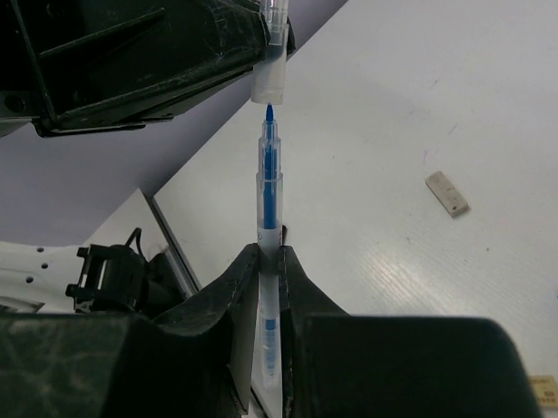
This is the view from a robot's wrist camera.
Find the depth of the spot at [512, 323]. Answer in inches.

~12.1in.

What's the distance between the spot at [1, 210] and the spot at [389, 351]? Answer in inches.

~29.4in.

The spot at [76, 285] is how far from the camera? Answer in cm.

~39.5cm.

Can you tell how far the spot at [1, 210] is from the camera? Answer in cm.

~60.3cm.

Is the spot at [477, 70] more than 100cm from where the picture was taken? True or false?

False.

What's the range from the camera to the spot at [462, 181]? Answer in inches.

~15.4in.

